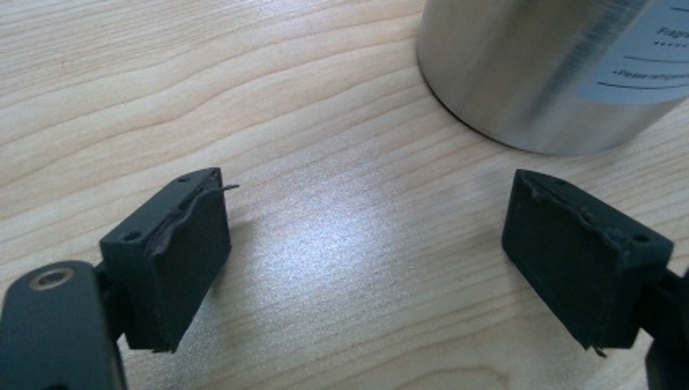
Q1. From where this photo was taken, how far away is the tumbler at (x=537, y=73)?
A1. 91 mm

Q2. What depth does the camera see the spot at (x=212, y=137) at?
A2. 118 mm

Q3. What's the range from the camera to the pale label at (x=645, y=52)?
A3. 77 mm

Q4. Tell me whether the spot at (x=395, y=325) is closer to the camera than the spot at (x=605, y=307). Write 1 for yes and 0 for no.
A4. 0

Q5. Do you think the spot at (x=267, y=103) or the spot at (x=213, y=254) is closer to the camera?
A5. the spot at (x=213, y=254)

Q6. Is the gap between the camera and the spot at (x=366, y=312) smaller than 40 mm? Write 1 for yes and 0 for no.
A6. 0

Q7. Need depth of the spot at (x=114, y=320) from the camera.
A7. 61 mm

